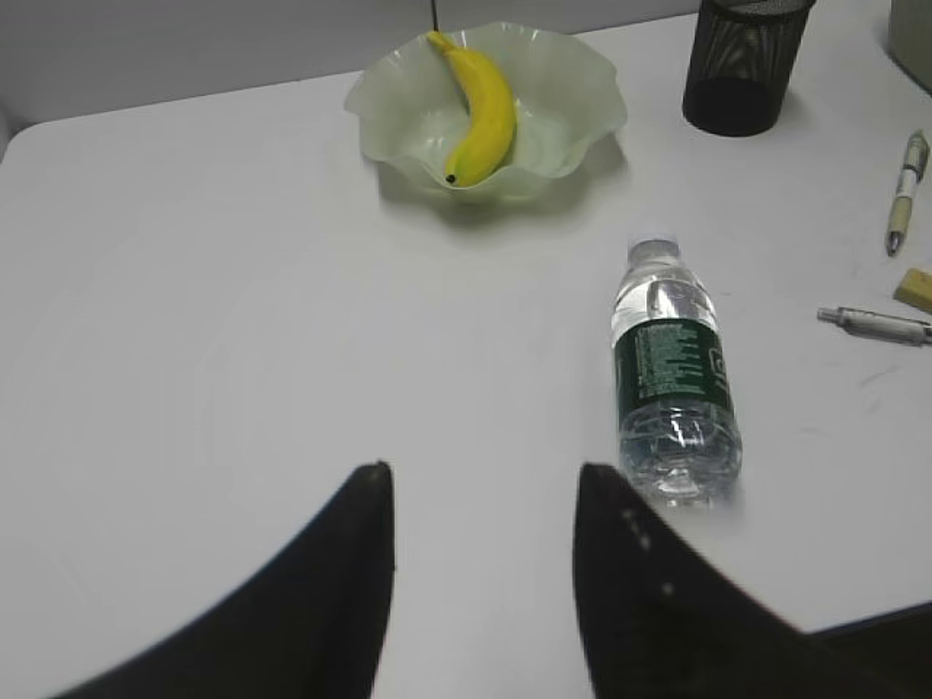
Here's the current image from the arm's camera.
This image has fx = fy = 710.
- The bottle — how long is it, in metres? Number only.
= 0.162
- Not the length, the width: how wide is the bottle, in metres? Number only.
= 0.056
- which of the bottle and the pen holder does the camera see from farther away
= pen holder
